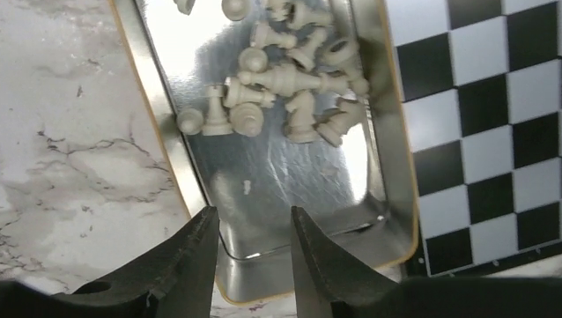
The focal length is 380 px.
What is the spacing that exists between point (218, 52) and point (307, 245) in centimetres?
15.0

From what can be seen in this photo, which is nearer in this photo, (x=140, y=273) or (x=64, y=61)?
(x=140, y=273)

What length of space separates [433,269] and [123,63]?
240mm

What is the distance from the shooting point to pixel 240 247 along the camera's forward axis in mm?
258

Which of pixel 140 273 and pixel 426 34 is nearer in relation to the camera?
pixel 140 273

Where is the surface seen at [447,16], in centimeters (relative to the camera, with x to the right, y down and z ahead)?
(9.1, -7.8, 21.1)

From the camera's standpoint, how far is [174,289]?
73mm

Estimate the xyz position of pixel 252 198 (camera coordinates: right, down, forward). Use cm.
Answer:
(-1.9, 2.6, 24.7)

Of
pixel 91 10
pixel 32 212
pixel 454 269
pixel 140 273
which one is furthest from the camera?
pixel 454 269

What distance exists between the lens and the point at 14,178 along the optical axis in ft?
0.755

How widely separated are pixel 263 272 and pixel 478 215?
5.76 inches

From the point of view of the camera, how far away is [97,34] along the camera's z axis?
8.27 inches

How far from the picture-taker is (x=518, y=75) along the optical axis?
22.6 centimetres

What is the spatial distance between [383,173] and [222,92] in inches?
4.52

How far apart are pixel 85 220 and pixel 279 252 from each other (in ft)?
0.424

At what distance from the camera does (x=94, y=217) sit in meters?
0.243

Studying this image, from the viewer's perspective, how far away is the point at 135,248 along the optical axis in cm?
25.3

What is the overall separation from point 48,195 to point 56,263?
0.166ft

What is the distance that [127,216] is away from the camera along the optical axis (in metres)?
0.245

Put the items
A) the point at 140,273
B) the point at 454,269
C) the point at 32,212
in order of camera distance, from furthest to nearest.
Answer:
the point at 454,269
the point at 32,212
the point at 140,273

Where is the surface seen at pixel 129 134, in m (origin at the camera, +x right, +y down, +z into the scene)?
(-0.092, -0.015, 0.229)

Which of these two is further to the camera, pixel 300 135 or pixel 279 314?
pixel 279 314

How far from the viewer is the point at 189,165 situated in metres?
0.228
